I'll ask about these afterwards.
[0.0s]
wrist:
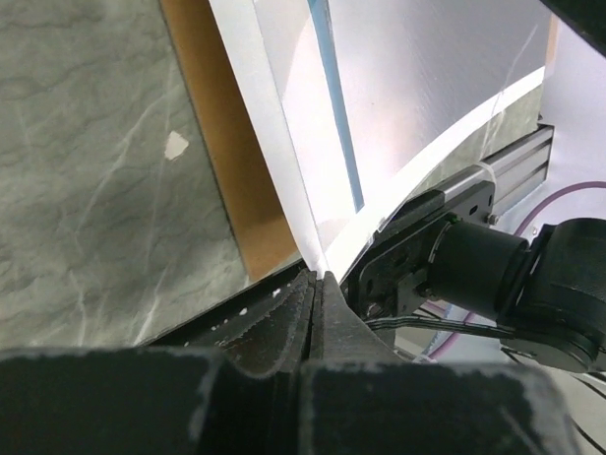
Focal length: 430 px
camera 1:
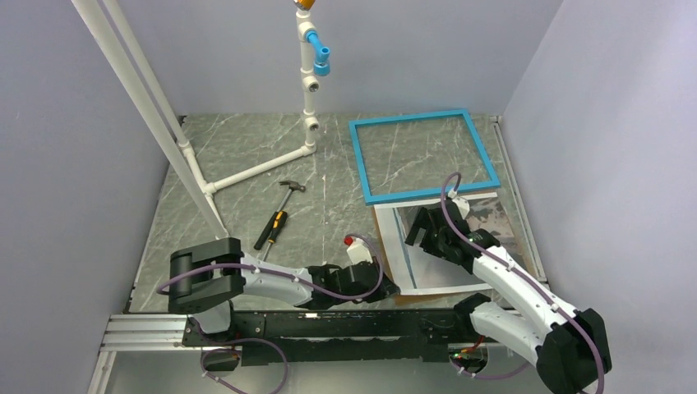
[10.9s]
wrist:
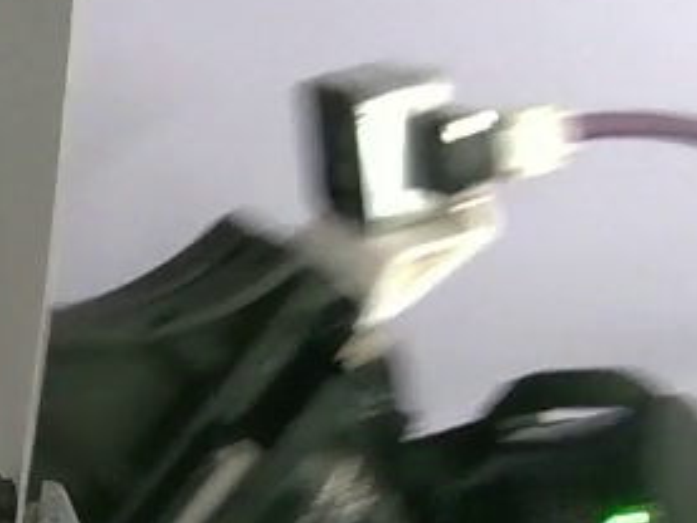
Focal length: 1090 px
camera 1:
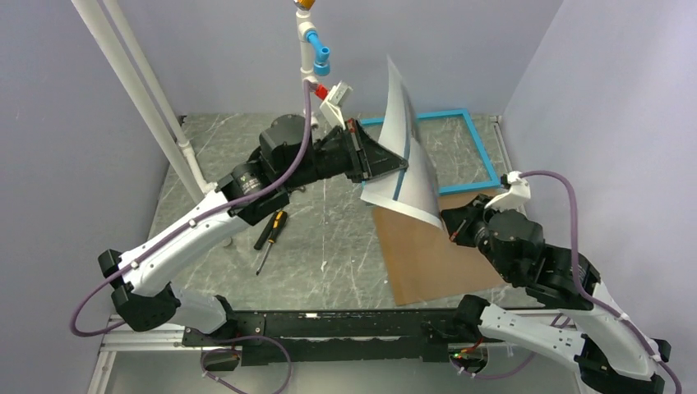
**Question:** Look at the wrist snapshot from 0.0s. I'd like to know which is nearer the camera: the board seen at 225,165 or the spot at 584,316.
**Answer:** the board seen at 225,165

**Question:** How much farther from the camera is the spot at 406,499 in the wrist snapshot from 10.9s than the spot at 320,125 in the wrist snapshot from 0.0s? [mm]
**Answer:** 102 mm

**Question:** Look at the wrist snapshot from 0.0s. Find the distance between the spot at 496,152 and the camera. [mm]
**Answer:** 395 mm

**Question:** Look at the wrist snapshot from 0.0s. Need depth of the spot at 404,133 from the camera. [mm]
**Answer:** 261 mm

